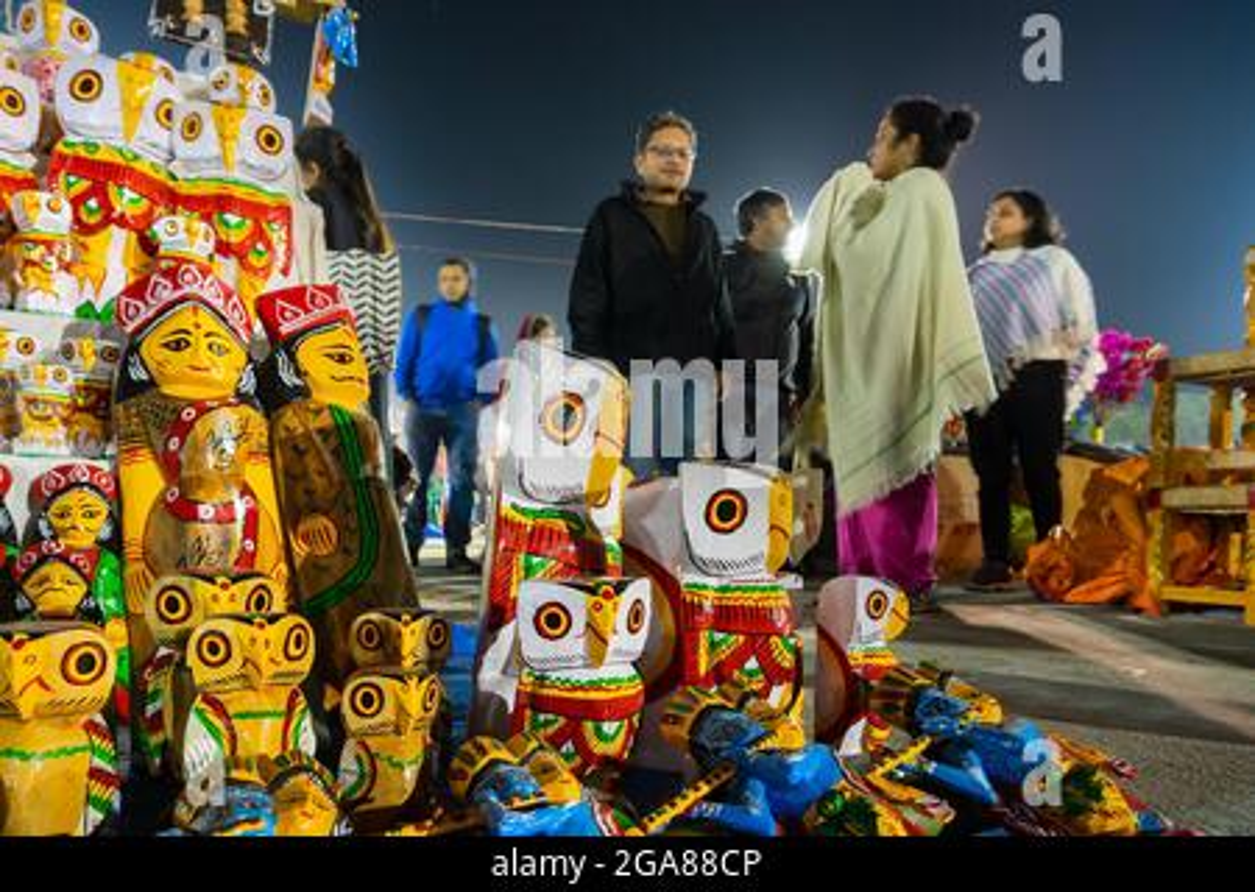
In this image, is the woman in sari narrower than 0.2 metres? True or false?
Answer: false
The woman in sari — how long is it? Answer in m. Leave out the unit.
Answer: 1.5
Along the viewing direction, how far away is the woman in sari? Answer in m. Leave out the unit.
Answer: 4.8
